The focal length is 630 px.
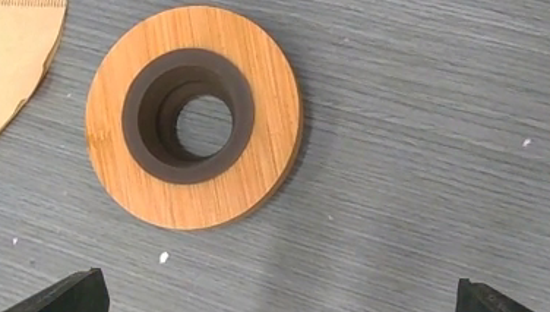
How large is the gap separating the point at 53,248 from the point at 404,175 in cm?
17.5

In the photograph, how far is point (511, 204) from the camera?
0.271 metres

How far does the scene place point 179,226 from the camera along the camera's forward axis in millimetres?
277

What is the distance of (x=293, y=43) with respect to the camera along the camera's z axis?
0.997 ft

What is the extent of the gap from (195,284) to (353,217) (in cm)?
8.1

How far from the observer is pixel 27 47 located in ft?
1.091

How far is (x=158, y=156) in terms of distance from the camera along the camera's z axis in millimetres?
286

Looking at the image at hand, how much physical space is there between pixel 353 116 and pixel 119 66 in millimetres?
109

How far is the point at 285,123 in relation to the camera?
0.273 metres

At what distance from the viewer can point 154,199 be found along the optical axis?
11.07 inches

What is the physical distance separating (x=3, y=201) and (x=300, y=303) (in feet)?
0.530

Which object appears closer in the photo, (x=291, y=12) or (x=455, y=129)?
(x=455, y=129)

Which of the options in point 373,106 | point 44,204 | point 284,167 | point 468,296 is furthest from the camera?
point 44,204

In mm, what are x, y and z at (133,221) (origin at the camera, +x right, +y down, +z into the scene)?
(-68, 32, 307)

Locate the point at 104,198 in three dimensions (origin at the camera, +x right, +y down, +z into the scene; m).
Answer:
(-0.084, 0.021, 0.313)

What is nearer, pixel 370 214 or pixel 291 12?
pixel 370 214

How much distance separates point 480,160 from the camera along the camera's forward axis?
277 mm

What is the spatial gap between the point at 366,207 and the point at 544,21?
0.369ft

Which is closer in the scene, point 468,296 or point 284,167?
point 468,296

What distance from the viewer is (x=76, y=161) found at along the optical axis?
0.319 metres

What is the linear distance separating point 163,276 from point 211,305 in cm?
2.8

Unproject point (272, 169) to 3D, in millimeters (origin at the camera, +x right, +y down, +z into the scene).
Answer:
(-1, 6, 271)

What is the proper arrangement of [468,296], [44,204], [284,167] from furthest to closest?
[44,204] → [284,167] → [468,296]
